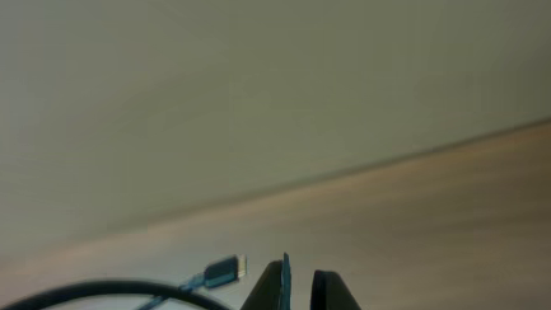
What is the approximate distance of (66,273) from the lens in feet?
2.083

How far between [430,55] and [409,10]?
0.204 ft

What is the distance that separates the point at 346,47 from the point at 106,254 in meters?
0.469

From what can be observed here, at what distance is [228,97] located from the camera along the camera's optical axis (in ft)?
1.404

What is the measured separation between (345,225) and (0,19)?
0.403 m

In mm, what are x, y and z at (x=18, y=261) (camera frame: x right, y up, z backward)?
(-403, -166, -685)

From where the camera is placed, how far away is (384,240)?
0.483m

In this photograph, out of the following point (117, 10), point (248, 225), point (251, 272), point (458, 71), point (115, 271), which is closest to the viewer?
point (117, 10)

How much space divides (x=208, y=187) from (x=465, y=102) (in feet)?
1.120

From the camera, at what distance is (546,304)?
38.9cm

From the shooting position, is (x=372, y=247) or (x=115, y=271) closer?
(x=372, y=247)

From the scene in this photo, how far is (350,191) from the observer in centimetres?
53.3

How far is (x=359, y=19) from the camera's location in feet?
1.165

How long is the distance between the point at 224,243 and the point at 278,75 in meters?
0.261

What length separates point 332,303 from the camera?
0.242ft

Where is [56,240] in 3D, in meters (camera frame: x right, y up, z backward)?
(-0.332, -0.130, -0.659)

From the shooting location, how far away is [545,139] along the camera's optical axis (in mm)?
471

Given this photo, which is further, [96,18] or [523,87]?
[523,87]

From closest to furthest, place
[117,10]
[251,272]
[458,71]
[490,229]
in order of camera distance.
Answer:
[117,10] → [458,71] → [490,229] → [251,272]

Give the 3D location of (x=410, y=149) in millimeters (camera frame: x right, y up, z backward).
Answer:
(174, 8, -518)

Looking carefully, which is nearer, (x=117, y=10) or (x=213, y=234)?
(x=117, y=10)

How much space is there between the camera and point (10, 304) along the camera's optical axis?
643 mm

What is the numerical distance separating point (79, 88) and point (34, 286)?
0.388 metres
